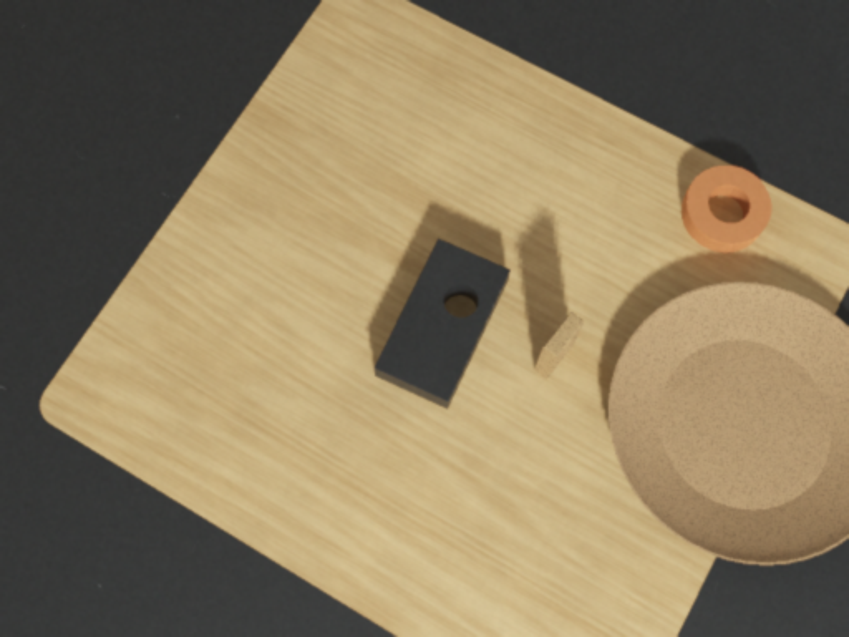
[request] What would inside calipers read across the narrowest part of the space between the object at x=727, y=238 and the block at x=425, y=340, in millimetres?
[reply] 145 mm
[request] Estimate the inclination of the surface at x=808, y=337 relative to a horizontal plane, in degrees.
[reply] 24 deg
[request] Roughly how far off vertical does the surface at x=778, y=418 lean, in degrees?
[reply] 90 deg
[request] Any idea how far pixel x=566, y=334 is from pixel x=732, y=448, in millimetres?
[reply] 156 mm
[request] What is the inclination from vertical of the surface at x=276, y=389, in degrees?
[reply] 90 deg
